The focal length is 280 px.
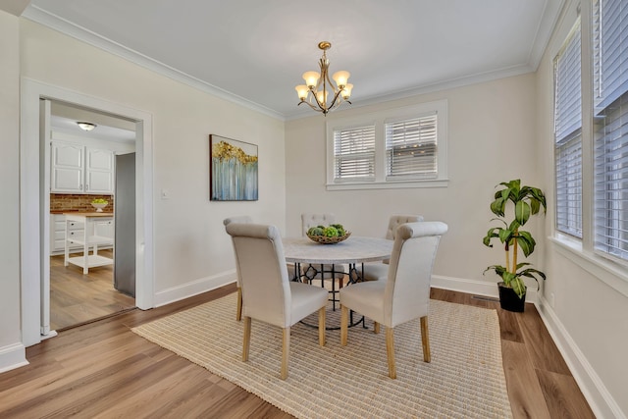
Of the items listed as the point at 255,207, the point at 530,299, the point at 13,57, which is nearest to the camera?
the point at 13,57

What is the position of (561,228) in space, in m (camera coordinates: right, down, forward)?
(2.02, 0.15, 2.32)

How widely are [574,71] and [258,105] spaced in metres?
3.53

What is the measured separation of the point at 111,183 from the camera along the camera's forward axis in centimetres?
648

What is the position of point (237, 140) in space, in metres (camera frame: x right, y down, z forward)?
(-1.06, -0.96, 3.97)

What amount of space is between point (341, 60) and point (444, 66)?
1130mm

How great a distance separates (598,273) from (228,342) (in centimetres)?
237

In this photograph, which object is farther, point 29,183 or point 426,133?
point 426,133

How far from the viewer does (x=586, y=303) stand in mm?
1671

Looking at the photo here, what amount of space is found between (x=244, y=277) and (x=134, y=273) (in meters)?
2.16

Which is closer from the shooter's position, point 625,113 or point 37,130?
point 625,113

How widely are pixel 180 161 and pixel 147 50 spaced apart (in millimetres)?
1110

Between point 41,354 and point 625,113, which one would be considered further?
point 41,354

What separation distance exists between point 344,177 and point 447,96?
1693 millimetres

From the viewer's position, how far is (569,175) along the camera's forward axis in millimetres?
2125

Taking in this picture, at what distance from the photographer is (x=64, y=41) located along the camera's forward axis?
7.66 feet

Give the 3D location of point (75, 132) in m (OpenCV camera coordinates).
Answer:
(-4.84, -1.55, 5.75)

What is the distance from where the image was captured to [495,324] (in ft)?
8.24

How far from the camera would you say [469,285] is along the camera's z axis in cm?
338

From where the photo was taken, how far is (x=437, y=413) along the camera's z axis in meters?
1.46

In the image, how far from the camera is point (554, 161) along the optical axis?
2.41 meters

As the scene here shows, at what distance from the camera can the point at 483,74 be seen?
3.23 m

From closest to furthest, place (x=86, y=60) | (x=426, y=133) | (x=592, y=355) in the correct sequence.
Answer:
(x=592, y=355) → (x=86, y=60) → (x=426, y=133)
